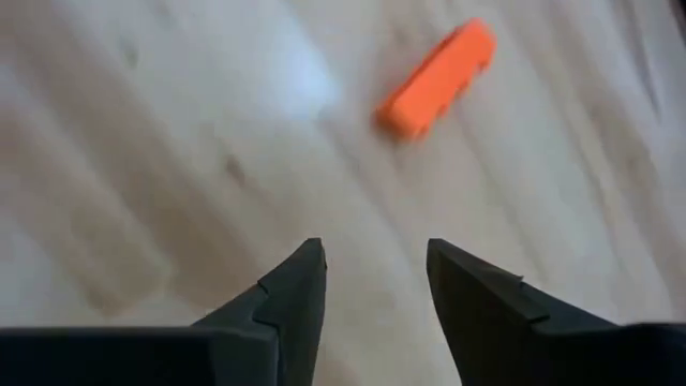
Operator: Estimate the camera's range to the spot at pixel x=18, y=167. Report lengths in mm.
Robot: approx. 169 millimeters
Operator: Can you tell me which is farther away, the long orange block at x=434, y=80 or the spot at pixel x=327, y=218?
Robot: the spot at pixel x=327, y=218
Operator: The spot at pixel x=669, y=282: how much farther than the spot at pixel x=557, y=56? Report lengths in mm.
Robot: approx. 40 millimeters
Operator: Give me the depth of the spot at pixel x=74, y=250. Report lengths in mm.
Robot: approx. 178 millimeters
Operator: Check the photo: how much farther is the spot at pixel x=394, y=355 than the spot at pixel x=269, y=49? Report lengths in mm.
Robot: approx. 37 millimeters
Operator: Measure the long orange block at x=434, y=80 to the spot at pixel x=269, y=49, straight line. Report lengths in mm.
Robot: approx. 88 millimeters
